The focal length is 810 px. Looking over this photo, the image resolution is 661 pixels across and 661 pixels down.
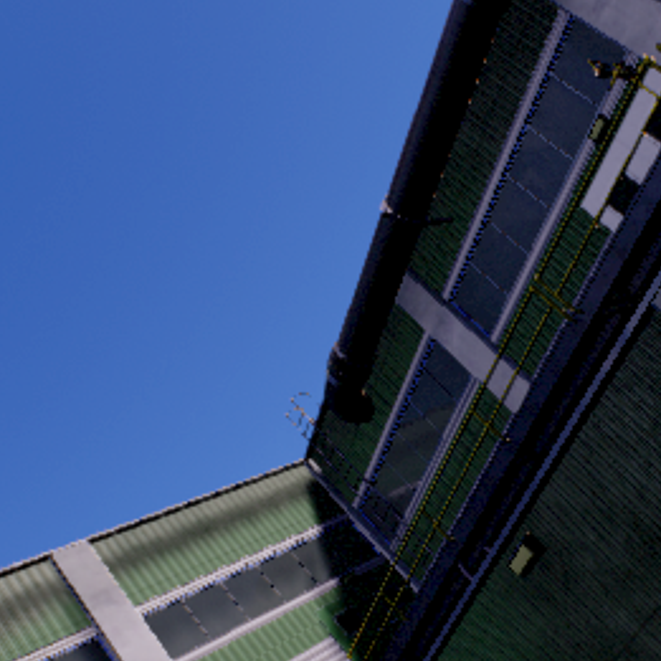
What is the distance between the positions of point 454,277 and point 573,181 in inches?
161

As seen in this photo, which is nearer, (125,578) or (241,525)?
(125,578)

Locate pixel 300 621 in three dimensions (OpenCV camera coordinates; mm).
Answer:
(-777, 7802, 21244)

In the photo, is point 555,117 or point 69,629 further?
point 69,629

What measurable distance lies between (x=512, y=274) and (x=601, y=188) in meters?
3.13

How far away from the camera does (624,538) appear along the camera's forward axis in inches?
311

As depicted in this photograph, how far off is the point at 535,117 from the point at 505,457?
7350 millimetres

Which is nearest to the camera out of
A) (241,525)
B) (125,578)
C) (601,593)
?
(601,593)

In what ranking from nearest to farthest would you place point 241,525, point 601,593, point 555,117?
1. point 601,593
2. point 555,117
3. point 241,525

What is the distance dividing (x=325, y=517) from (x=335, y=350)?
19.7ft

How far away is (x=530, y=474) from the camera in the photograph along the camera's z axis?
694 inches

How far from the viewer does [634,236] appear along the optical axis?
12358 mm

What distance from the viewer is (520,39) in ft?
56.7

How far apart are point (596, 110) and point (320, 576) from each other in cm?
1430

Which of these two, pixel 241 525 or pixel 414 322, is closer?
pixel 414 322

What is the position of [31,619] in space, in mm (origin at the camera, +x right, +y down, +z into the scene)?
(-6904, 6871, 19736)

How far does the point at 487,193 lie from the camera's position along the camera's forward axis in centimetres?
1865

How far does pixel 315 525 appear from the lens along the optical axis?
2412 cm

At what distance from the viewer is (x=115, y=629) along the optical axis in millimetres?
19730

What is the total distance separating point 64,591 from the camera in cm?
2052

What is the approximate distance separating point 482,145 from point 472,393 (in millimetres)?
5910

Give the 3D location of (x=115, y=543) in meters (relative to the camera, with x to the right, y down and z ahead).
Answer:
(-5.54, 5.69, 22.01)

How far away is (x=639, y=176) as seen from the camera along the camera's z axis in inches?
612
